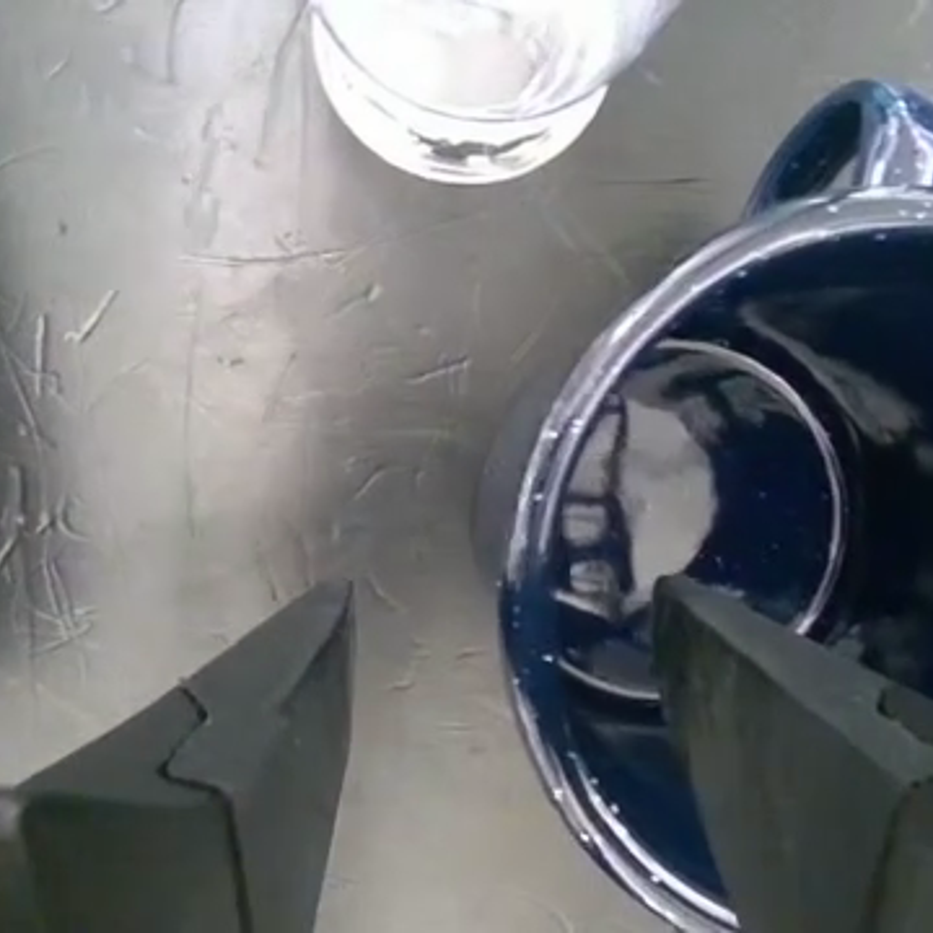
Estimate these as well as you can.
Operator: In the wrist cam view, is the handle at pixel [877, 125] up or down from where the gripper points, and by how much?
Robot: up by 6.2 cm
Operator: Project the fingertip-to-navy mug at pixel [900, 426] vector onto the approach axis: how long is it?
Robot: around 5.9 cm
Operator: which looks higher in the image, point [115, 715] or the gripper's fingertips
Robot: the gripper's fingertips
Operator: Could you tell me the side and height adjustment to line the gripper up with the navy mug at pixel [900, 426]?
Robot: right by 8.0 cm, up by 0.9 cm
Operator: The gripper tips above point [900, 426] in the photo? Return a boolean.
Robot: false
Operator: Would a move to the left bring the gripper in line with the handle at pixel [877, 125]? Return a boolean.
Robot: false
